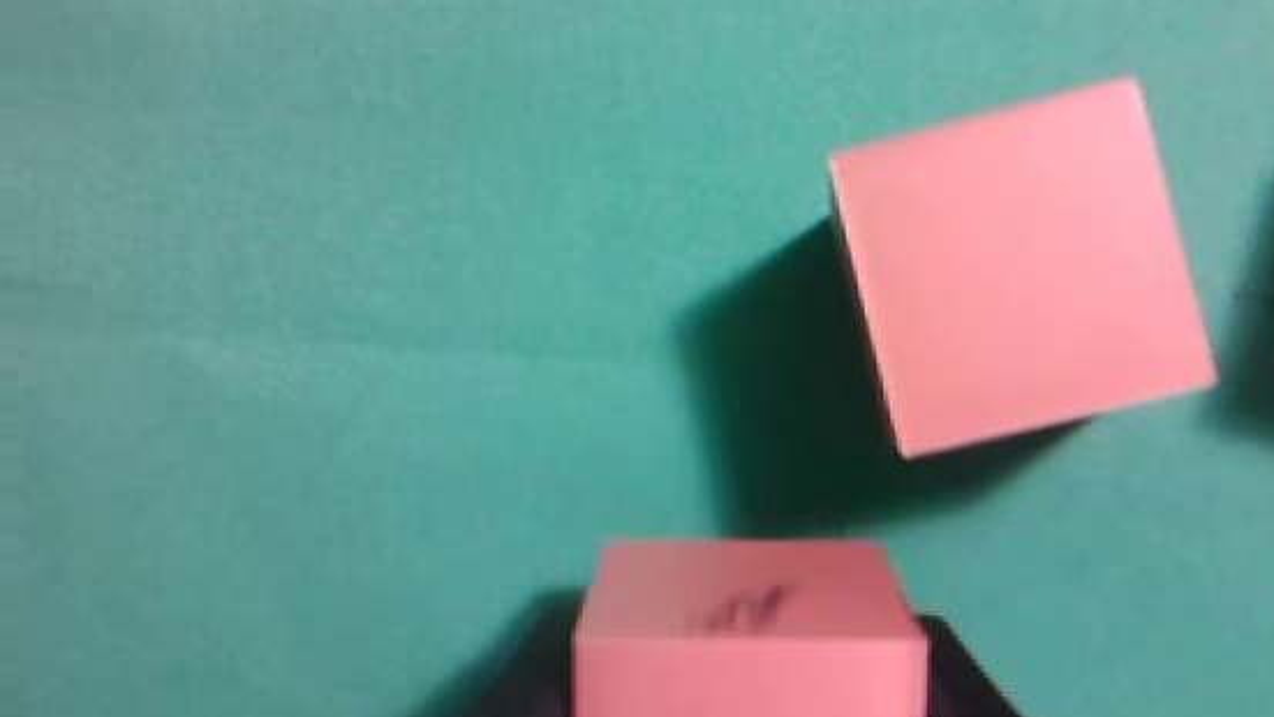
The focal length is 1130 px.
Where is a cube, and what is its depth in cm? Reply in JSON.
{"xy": [1009, 237], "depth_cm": 11.1}
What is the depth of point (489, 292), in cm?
14.7
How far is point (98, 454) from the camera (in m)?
0.151
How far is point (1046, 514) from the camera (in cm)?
13.9
